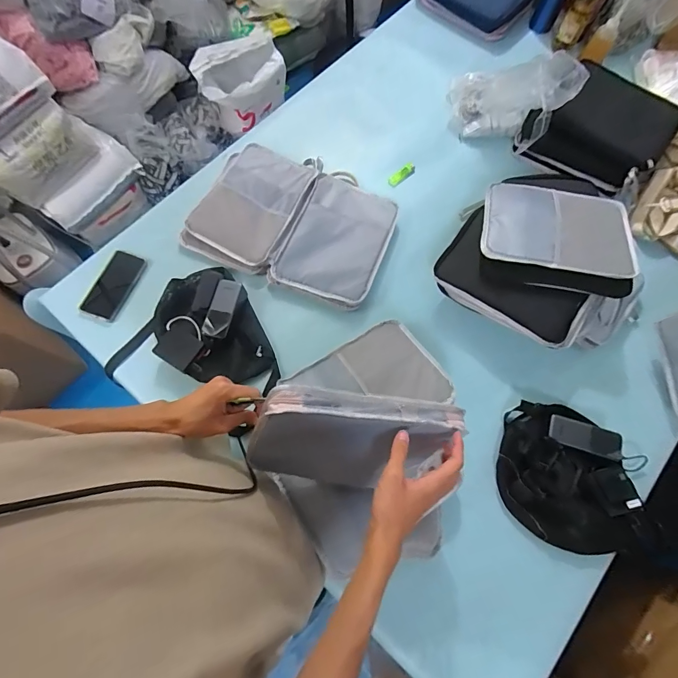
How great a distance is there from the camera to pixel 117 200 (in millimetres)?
1538

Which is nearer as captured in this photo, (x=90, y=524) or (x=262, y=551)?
(x=90, y=524)

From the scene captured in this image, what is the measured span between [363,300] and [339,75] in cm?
70.3

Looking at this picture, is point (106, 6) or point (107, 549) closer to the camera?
point (107, 549)

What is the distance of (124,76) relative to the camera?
1390mm

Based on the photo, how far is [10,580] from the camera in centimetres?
20.8

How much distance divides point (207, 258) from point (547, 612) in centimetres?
95.6

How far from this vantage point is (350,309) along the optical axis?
0.83 m

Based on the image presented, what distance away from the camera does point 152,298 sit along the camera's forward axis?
33.45 inches

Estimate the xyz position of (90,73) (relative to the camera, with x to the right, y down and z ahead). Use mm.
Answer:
(-889, -951, 1353)

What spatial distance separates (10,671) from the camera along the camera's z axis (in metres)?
0.18

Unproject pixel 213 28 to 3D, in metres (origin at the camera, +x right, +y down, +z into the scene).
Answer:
(-0.545, -1.354, 1.648)

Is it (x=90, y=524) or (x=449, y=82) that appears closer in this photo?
(x=90, y=524)

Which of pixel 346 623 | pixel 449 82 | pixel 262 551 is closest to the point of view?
pixel 346 623

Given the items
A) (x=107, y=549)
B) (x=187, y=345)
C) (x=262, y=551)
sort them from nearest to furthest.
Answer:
1. (x=107, y=549)
2. (x=262, y=551)
3. (x=187, y=345)

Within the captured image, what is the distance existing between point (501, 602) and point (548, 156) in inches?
38.92

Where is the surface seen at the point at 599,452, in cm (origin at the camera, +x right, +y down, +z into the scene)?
(48.9, 21.4, 71.1)

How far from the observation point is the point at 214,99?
60.57 inches

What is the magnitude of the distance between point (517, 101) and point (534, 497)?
0.90 m

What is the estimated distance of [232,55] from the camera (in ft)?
4.98

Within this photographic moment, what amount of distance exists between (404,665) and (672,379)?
0.74 m

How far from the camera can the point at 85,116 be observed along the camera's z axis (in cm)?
142.4

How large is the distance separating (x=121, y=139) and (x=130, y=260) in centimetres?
89.7
